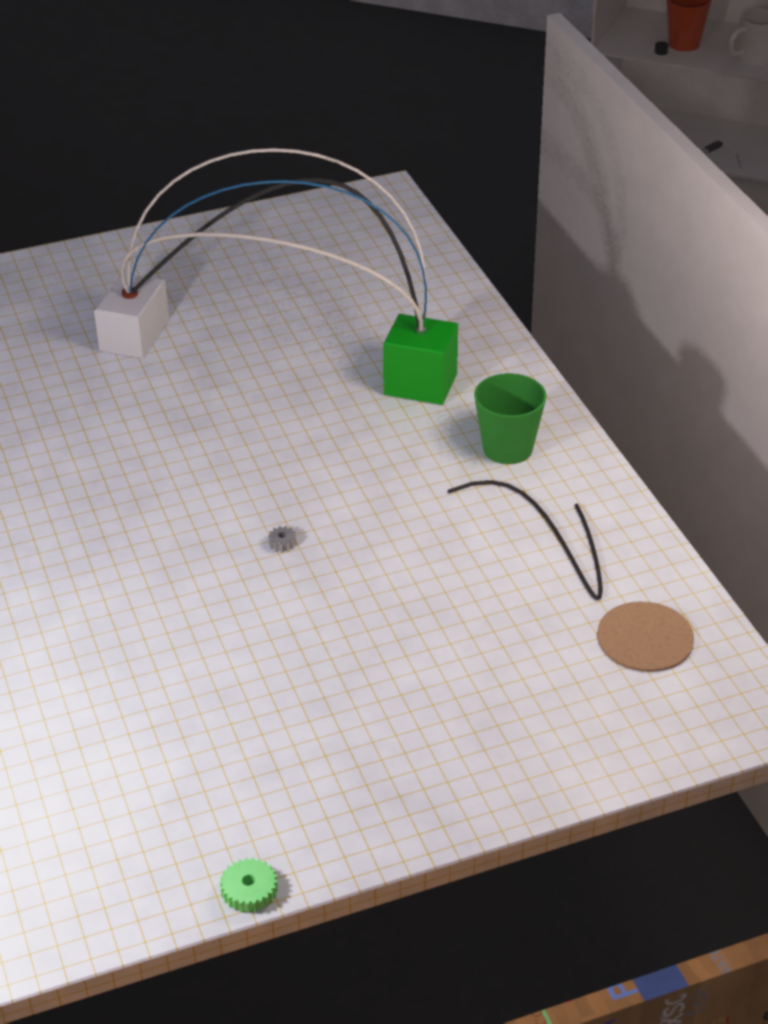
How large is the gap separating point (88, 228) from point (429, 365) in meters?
1.804

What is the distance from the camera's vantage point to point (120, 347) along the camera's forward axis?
2325 mm

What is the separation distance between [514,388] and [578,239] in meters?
0.612

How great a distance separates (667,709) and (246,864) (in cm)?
46.7

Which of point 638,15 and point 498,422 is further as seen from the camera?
point 638,15

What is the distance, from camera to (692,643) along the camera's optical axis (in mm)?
1923

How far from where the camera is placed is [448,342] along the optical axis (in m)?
2.210

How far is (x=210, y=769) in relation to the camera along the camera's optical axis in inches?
70.99

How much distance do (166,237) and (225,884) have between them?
871 millimetres

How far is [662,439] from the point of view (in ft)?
8.508

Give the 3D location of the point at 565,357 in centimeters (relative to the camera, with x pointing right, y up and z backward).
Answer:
(28.7, 24.4, -286.4)

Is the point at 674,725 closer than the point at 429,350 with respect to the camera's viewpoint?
Yes

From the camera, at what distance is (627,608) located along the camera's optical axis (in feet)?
6.444

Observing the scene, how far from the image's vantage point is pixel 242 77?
14.202 feet

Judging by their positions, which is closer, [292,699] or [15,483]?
[292,699]

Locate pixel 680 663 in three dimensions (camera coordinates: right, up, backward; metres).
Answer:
(0.312, -0.159, -1.906)

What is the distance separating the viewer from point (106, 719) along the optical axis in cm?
185.6

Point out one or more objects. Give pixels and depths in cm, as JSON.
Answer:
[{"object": "gear", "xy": [282, 539], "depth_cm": 204.2}, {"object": "coaster", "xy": [645, 636], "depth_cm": 193.1}]
